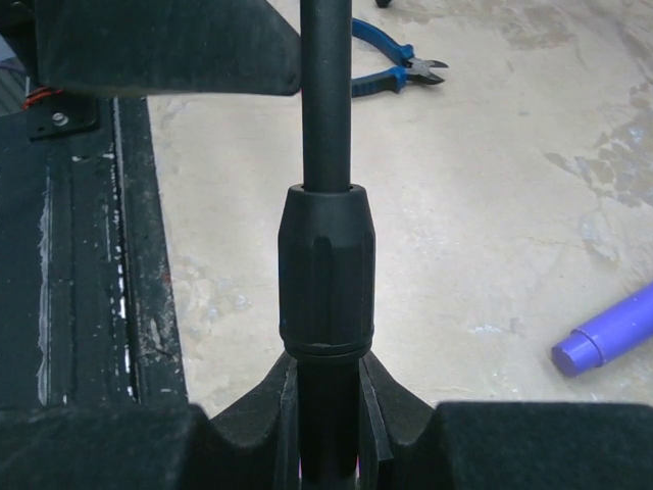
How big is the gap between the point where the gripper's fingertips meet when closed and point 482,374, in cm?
22.2

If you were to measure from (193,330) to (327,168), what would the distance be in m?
0.290

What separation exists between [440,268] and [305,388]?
0.288m

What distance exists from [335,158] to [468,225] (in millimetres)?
312

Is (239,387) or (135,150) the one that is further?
(135,150)

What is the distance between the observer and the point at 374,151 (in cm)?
43.2

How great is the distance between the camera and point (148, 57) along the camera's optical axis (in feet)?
0.370

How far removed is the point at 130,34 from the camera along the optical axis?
112mm

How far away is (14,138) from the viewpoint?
1.499 feet

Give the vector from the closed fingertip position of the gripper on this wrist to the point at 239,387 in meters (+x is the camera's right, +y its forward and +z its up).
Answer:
(-0.066, 0.186, -0.069)

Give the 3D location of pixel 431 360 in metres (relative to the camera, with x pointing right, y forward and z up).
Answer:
(0.079, 0.333, -0.088)

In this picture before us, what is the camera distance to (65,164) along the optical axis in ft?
1.444

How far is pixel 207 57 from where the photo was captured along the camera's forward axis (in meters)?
0.110

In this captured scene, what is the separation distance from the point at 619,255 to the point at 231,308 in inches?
12.93

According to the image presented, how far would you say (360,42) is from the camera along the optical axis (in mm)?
509

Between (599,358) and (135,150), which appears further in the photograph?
(135,150)

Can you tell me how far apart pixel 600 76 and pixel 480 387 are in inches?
14.49

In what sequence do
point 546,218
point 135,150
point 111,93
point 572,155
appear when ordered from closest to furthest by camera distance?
point 111,93
point 546,218
point 572,155
point 135,150

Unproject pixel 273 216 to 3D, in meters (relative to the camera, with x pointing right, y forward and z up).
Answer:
(-0.047, 0.403, 0.025)

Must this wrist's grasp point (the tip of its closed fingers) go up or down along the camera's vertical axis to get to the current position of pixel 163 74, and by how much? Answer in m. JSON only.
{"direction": "up", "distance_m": 0.081}

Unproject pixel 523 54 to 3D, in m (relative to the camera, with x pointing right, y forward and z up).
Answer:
(0.220, 0.488, 0.212)

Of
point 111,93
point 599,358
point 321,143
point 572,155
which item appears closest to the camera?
point 321,143

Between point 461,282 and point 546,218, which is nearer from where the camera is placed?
point 461,282

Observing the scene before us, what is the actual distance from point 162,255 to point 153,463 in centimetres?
38.6

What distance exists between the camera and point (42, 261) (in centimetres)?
38.6

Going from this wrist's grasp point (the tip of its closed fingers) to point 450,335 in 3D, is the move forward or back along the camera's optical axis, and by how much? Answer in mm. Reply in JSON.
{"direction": "forward", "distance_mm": 196}

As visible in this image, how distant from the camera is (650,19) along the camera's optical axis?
50.6cm
